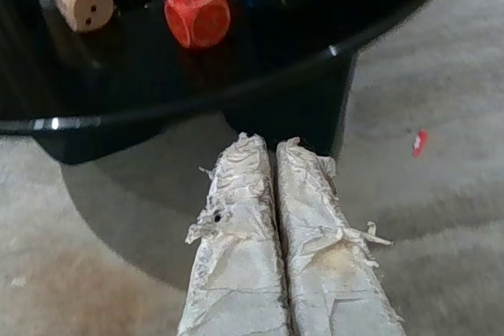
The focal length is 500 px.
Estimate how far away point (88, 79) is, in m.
0.503
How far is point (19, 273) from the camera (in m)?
0.905
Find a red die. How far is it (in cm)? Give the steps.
Position in the image: (196, 5)
Edges: (167, 23), (227, 3)
Size in the image = sqrt((227 - 167)^2 + (23 - 3)^2) = 63 px
Real size: about 6.3 cm
Depth = focal length * real size / size in the image = 500 * 6.3 / 63 = 50.0 cm
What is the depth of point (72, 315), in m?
0.834
